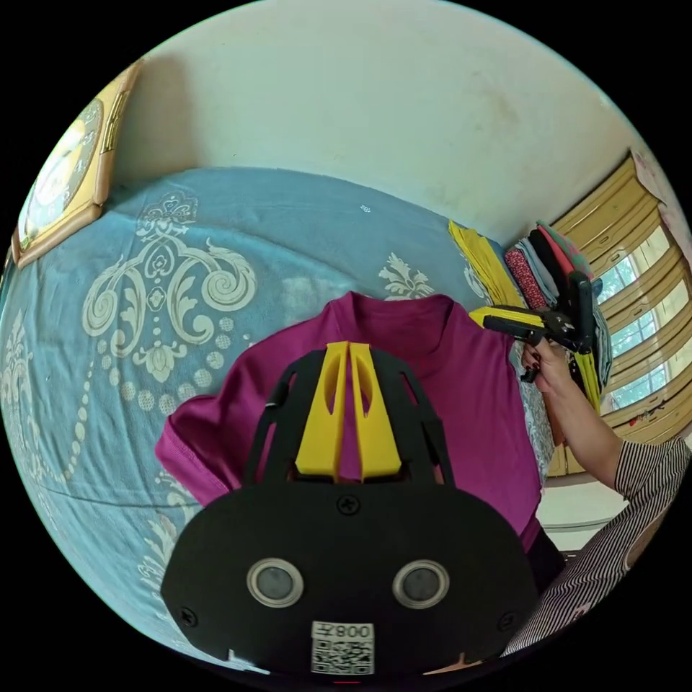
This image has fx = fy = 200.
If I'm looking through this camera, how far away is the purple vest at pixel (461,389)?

The range from the camera to the purple vest at pixel (461,389) is 39.7 centimeters.

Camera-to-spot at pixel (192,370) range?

From the look of it, the spot at pixel (192,370) is 21.3 centimeters from the camera.

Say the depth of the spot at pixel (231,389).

The spot at pixel (231,389) has a depth from the camera of 21.1 centimeters.

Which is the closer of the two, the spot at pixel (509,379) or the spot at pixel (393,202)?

Comparing the spot at pixel (509,379) with the spot at pixel (393,202), the nearer to the camera is the spot at pixel (509,379).

